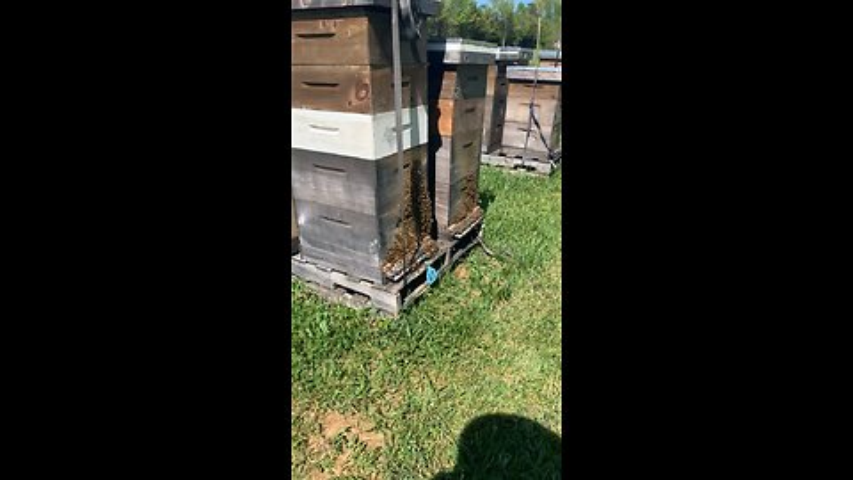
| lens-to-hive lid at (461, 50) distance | 2.72 m. |
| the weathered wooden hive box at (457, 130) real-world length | 0.95 m. |
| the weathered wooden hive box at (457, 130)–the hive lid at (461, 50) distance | 0.38 m. |
